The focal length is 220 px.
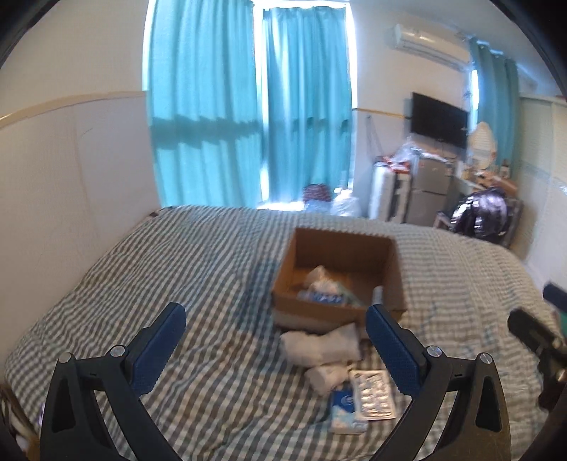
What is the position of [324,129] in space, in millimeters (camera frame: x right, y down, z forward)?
(507, -1179, 2026)

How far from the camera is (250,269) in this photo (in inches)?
19.55

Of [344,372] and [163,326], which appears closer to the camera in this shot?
[163,326]

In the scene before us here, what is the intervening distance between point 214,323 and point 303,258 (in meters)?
0.246

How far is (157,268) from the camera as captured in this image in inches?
20.03

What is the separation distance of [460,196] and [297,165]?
5.878 feet

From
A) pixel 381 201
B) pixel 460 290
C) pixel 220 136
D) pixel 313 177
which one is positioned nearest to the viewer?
pixel 460 290

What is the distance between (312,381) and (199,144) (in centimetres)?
118.3

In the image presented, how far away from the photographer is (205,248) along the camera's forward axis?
0.580 meters

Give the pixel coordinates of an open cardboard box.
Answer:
(340, 283)

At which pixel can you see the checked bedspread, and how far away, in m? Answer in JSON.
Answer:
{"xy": [198, 283], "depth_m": 0.458}

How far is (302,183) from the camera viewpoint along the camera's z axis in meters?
2.361

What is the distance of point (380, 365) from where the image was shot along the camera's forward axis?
299 mm

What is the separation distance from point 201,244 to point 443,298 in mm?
641

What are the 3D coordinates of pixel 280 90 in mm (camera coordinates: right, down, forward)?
(47, -1552, 1835)

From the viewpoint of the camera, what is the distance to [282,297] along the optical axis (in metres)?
0.321

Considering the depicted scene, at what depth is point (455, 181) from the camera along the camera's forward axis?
1.574 meters

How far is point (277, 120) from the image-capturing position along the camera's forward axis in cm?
200.7

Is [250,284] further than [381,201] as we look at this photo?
No

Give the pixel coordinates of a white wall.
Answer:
[71, 159]

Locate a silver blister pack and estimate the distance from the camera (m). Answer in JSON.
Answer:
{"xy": [373, 394], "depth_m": 0.247}
